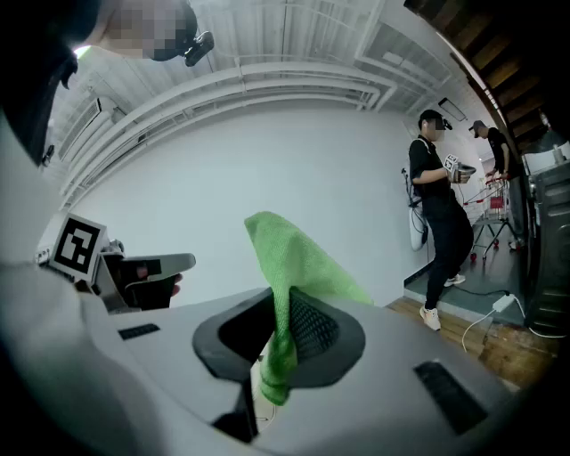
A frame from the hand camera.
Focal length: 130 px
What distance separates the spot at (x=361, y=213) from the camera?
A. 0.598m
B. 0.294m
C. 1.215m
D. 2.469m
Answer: C.
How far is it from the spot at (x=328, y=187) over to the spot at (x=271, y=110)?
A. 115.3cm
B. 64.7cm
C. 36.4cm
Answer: A.
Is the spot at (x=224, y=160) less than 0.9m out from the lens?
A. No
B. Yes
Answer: A.
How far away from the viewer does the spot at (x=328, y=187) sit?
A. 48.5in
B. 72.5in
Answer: A.
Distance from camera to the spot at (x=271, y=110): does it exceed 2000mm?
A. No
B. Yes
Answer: A.
